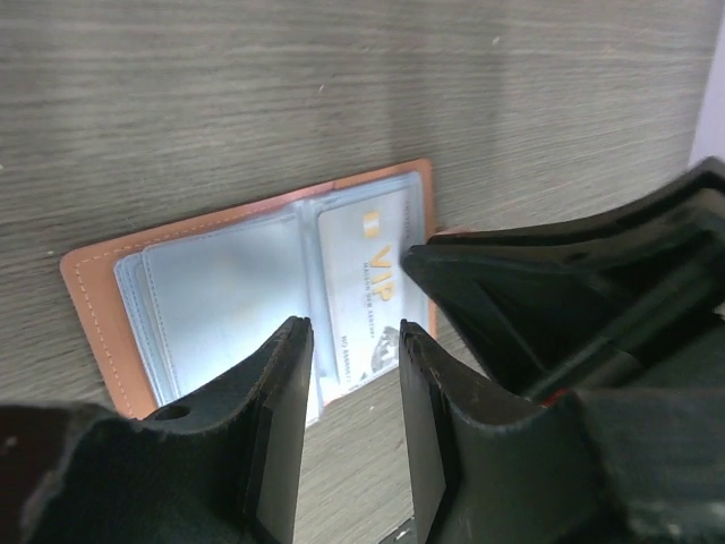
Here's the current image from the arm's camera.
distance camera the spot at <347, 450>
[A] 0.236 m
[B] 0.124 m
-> [A] 0.236 m
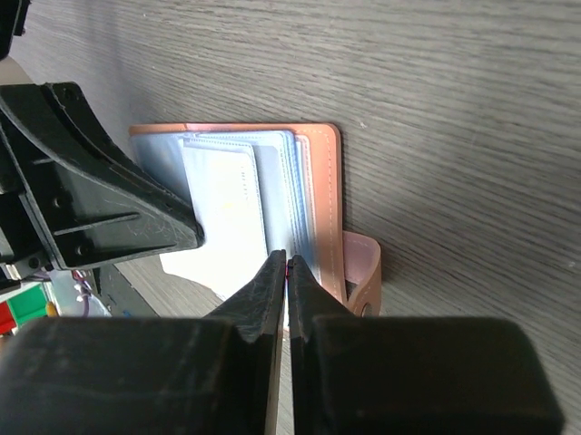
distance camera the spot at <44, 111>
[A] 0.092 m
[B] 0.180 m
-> [B] 0.180 m
